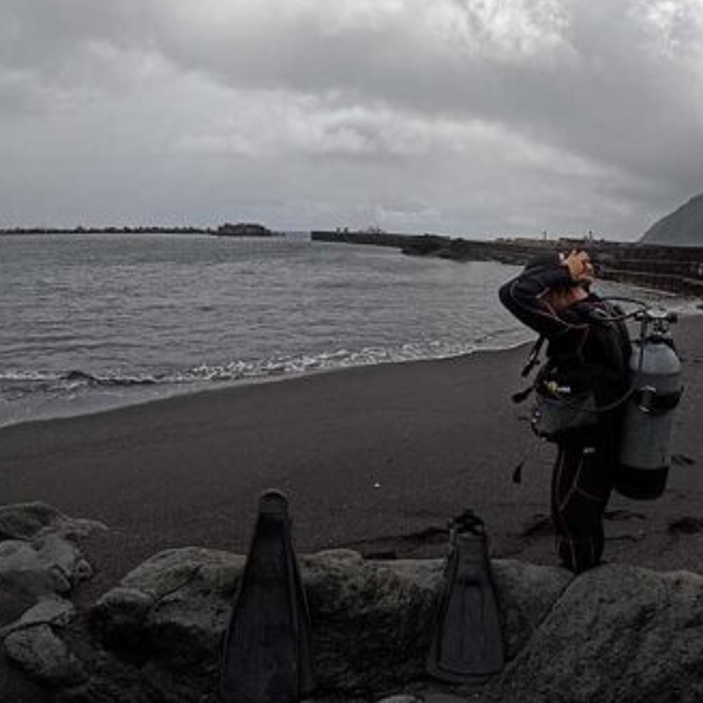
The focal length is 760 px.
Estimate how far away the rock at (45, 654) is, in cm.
347.5
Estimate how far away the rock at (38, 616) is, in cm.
374.9
